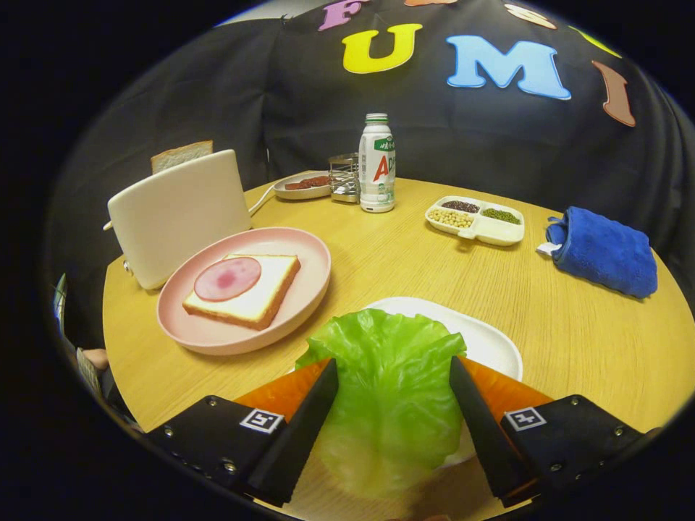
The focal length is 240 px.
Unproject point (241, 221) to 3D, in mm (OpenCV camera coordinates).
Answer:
(-174, -71, 354)

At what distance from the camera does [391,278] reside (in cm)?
25.4

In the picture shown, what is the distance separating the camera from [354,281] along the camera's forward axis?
0.26 meters

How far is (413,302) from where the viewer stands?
199mm

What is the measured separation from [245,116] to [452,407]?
4.463ft

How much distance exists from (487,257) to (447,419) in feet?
0.78

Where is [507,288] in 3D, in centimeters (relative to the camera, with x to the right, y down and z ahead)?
(16.6, 3.3, 20.7)

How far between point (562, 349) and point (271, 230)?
0.37 metres

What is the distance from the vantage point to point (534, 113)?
0.35m

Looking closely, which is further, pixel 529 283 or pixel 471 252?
pixel 471 252

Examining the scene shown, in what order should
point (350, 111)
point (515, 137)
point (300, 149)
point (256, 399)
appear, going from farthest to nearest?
point (300, 149) > point (350, 111) > point (515, 137) > point (256, 399)

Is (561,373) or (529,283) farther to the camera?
(529,283)

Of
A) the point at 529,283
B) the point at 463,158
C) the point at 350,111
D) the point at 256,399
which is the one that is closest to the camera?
the point at 256,399

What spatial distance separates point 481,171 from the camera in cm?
54.3

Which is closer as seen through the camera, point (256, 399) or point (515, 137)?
point (256, 399)

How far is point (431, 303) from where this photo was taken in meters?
0.19

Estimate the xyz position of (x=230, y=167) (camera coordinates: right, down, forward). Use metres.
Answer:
(-0.186, -0.160, 0.305)

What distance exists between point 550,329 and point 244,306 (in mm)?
285

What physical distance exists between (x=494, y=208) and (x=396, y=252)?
24.5 cm

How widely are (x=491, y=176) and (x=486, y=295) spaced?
519 mm

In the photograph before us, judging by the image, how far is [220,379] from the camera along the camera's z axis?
161 mm

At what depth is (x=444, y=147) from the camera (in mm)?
571

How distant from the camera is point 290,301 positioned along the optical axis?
0.23m
